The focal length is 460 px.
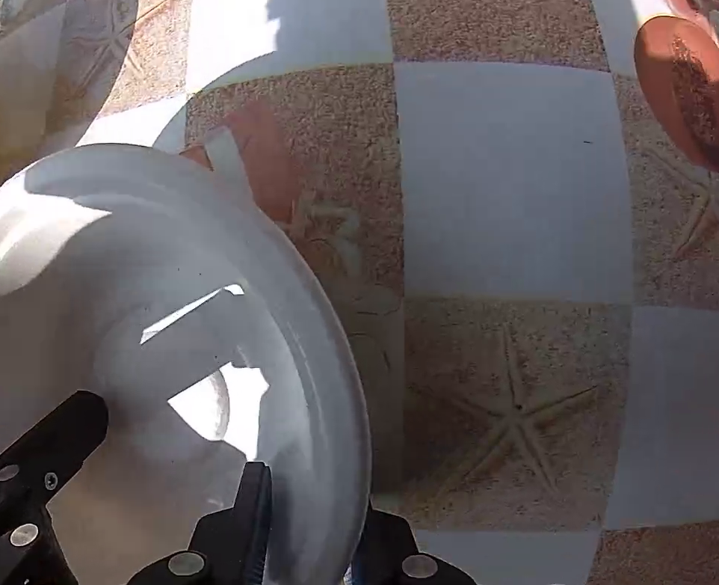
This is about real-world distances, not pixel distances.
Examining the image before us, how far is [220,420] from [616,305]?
0.109 metres

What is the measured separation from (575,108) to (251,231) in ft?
0.295

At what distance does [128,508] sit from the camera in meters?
0.122

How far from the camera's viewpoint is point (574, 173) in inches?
4.16

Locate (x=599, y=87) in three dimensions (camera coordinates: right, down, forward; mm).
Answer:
(66, -57, 105)

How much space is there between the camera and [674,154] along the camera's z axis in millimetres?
100

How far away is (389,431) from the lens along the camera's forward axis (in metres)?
0.116

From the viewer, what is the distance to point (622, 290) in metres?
0.103

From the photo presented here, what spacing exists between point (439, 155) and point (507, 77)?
0.031 meters

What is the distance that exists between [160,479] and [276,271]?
8.7 cm

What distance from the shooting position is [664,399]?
0.101m

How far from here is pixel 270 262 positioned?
0.257ft

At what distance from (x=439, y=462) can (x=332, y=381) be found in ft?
0.168

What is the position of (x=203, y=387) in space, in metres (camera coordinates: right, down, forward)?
(-0.043, 0.026, 0.120)

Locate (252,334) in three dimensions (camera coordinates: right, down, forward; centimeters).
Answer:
(-2.7, 1.1, 11.7)

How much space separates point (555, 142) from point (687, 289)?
51mm

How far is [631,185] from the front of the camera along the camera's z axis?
0.103 metres

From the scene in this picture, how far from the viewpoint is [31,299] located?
115mm
